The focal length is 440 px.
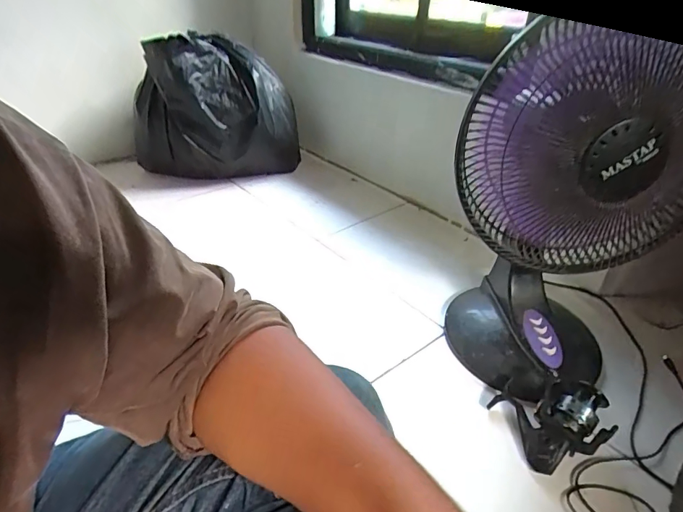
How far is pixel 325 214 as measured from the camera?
1181 mm

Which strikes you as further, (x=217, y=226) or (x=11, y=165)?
(x=217, y=226)

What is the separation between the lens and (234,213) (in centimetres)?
134.8

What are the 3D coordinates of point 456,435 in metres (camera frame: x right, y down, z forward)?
(0.172, 0.268, 0.658)

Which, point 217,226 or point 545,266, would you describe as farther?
point 217,226

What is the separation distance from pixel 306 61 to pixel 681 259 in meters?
1.292

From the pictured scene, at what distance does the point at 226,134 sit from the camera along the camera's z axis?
1.244 meters

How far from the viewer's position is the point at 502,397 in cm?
66.1

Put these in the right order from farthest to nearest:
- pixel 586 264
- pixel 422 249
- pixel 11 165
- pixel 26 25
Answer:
pixel 26 25 > pixel 422 249 > pixel 586 264 > pixel 11 165

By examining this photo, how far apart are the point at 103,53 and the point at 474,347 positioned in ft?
4.071

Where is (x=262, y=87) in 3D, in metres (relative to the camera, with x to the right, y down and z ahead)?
(-0.222, -0.474, 1.239)

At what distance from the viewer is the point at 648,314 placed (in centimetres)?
85.6

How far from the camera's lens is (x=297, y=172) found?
151.8 centimetres

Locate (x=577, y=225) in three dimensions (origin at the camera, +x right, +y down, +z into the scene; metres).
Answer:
(0.298, -0.038, 0.558)

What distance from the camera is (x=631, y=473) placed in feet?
1.894

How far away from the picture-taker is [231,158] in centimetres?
129.2

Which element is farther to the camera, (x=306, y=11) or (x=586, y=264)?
(x=306, y=11)

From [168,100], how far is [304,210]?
47.6 cm

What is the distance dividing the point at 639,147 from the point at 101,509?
615 mm

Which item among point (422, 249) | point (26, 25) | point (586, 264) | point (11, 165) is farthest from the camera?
point (26, 25)

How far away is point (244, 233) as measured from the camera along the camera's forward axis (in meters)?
1.344

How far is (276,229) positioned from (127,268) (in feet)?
3.086

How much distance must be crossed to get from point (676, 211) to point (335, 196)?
100.3 centimetres
